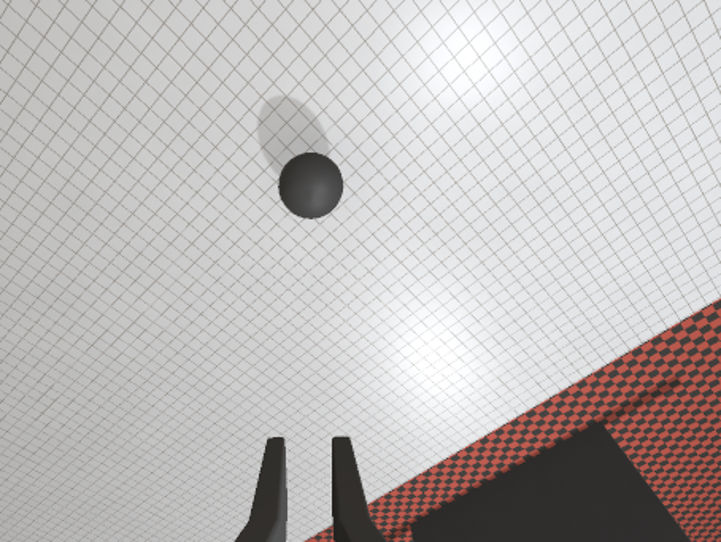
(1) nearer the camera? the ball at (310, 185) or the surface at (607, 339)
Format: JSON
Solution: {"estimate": "ball at (310, 185)"}
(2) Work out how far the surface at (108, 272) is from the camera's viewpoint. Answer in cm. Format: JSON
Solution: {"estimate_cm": 44.0}
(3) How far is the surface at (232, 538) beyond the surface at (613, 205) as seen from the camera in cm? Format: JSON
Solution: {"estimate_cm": 20.2}
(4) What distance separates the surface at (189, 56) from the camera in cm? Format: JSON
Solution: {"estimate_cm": 36.0}
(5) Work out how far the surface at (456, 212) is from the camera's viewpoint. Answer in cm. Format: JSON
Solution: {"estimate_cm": 46.0}
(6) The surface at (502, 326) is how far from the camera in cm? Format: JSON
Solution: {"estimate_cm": 53.8}
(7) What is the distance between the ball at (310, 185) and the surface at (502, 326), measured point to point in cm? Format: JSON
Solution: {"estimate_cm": 29.3}
